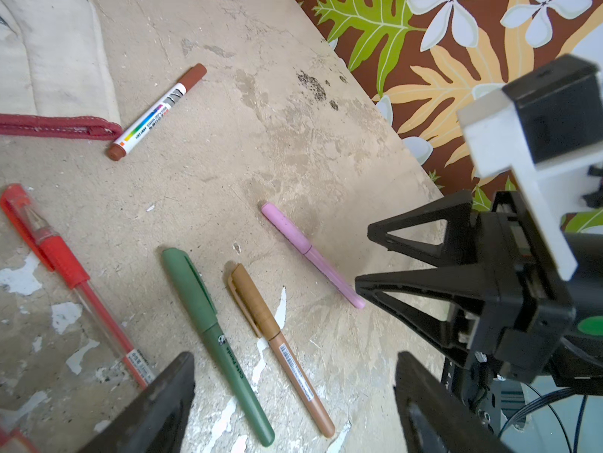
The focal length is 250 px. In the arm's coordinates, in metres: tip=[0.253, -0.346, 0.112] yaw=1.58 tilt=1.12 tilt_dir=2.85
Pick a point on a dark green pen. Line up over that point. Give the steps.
Dark green pen: at (215, 333)
Going straight down, the gripper lands at: (214, 383)
Offset right in the picture ≈ -0.007 m
Offset up in the picture ≈ 0.026 m
Picture right, in the arm's axes = (cos(yaw), sin(yaw)) = (cos(1.58), sin(1.58)) = (-0.009, 1.000)
Picture up, in the arm's axes = (-sin(yaw), cos(yaw)) = (-1.000, -0.009)
Move = offset right * picture right + offset up * picture up = -0.007 * (-0.009, 1.000) + 0.026 * (-1.000, -0.009) = (-0.026, -0.007) m
Goal = tip + move = (0.253, -0.346) + (-0.026, -0.007) = (0.227, -0.353) m
Length of the move = sqrt((-0.026)^2 + (-0.007)^2) = 0.027 m
Lined up before moving (within 0.02 m)? 0.027 >= 0.02, so no
